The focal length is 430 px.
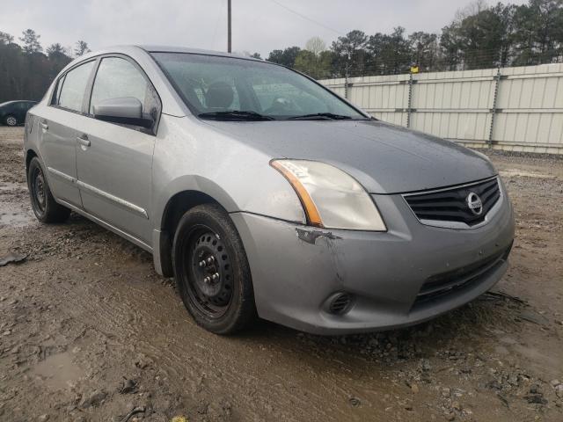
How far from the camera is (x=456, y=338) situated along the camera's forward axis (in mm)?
2260

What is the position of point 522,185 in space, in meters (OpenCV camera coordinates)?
(3.77, -0.40, 6.64)

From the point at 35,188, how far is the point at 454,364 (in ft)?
13.8

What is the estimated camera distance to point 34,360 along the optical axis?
6.72 ft

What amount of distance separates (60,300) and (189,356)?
110 cm

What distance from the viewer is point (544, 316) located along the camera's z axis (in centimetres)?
253

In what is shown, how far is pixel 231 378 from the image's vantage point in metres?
1.95

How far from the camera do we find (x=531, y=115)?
10922mm

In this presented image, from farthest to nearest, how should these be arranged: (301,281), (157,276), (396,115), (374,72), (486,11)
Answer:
1. (486,11)
2. (374,72)
3. (396,115)
4. (157,276)
5. (301,281)

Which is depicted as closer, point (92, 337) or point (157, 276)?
point (92, 337)

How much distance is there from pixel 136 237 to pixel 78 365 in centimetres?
95

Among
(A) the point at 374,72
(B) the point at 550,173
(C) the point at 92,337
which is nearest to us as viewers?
(C) the point at 92,337

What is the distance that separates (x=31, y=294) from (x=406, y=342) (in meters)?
2.32

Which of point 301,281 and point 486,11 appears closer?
point 301,281

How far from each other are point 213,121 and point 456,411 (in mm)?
1809

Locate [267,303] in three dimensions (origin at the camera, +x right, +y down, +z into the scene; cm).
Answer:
(-6, 43, 195)

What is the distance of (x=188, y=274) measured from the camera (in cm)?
242

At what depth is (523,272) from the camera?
318 cm

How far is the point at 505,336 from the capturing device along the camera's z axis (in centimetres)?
229

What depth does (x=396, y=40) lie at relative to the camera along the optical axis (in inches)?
1533

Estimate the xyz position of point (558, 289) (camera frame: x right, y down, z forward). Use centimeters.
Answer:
(188, 53, 289)

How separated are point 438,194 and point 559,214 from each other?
3.71 m

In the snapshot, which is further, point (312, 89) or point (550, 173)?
point (550, 173)
